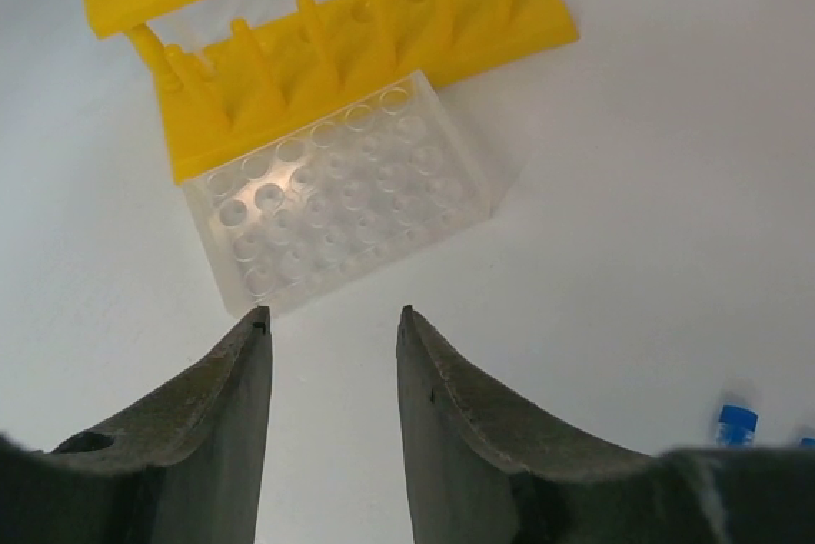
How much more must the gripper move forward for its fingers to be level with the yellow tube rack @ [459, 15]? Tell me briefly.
23.4 cm forward.

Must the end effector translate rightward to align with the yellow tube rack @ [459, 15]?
Yes.

